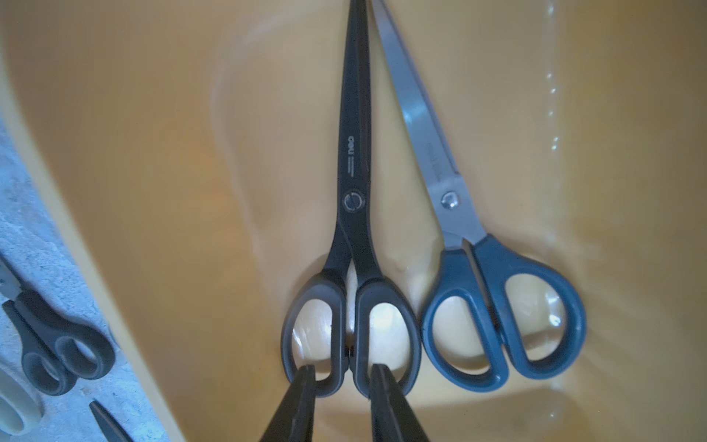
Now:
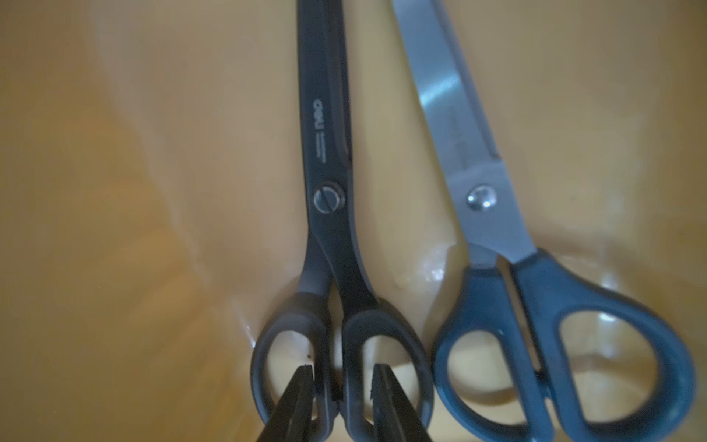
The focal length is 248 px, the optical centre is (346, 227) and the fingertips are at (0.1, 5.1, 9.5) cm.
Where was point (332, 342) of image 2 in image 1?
[347, 308]
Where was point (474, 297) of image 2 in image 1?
[448, 270]
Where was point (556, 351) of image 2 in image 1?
[504, 304]
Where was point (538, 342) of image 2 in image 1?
[493, 300]
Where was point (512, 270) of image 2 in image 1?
[472, 249]
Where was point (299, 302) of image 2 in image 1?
[325, 275]
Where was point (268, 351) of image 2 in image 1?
[298, 315]
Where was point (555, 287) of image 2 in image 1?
[499, 258]
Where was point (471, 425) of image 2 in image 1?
[450, 374]
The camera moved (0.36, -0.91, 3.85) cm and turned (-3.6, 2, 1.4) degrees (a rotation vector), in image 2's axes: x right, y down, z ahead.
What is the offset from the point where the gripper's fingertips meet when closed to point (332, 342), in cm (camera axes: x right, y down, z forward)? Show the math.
In image 1: (347, 308)
Lens distortion: small
Corrected for the turn = (347, 308) rotated by (3.6, -2, -1.4) degrees = (340, 291)
Parallax in y = 291 - 342 = -51 px
Pixels from centre = 291 - 227 = 64 px
Depth = (focal length × move down - pixels from centre × move ahead) / parallax = (248 × (-0.91) - 64 × 3.85) / (-51) = (-225.68 - 246.4) / (-51) = -472.08 / (-51) = 9.3 cm
Right of the camera ≈ -0.5 cm
Down from the camera ≈ 4.0 cm
Offset = (right, down, depth) - fingertips = (-0.5, 4.0, 9.3) - (0.1, 5.1, 9.5) = (-0.6, -1.1, -0.2) cm
Between the fingers? maybe
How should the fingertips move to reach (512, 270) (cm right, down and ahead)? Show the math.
In image 1: (472, 249)
Lens distortion: small
Corrected for the turn = (472, 249) rotated by (3.6, -2, -1.4) degrees = (461, 230)
Parallax in x = 461 - 512 = -51 px
Pixels from centre = 461 - 346 = 115 px
Depth = (focal length × move right - pixels from centre × move ahead) / parallax = (248 × 0.36 - 115 × 3.85) / (-51) = (89.28 - 442.75) / (-51) = -353.47 / (-51) = 6.9 cm
Right of the camera = (x - centre x) × depth / focal length = (512 - 346) × 6.9 / 248 = 4.6 cm
Down from the camera = (y - centre y) × depth / focal length = (270 - 227) × 6.9 / 248 = 1.2 cm
Offset = (right, down, depth) - fingertips = (4.6, 1.2, 6.9) - (0.1, 5.1, 9.5) = (4.5, -3.9, -2.6) cm
Between the fingers? no
